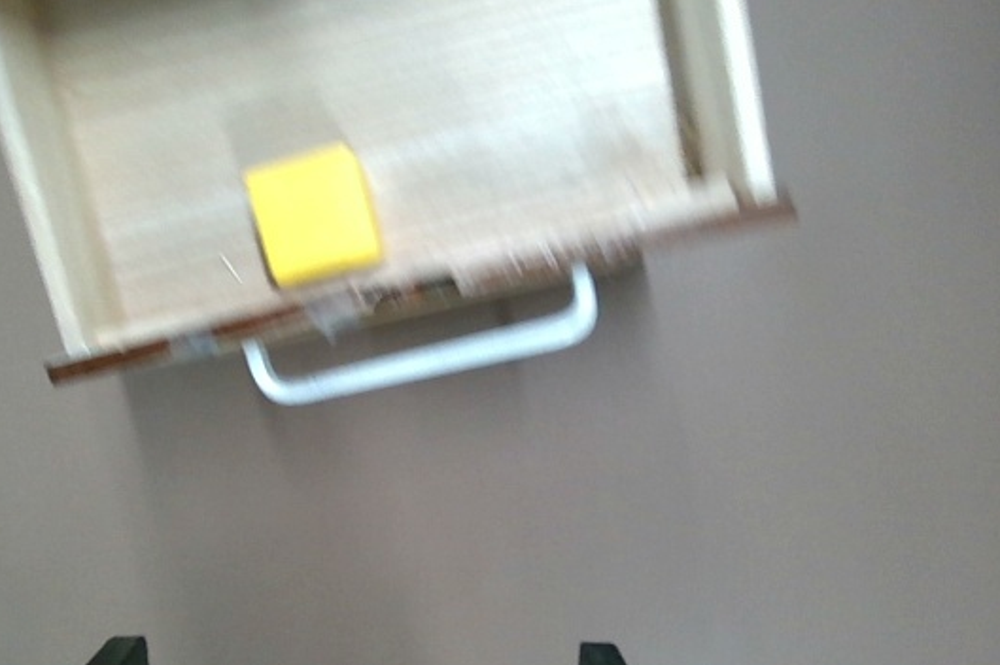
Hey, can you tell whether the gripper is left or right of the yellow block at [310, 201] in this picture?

Right.

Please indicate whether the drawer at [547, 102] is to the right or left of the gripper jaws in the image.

Right.

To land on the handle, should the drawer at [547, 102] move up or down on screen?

Down.

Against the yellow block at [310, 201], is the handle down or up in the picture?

Down.

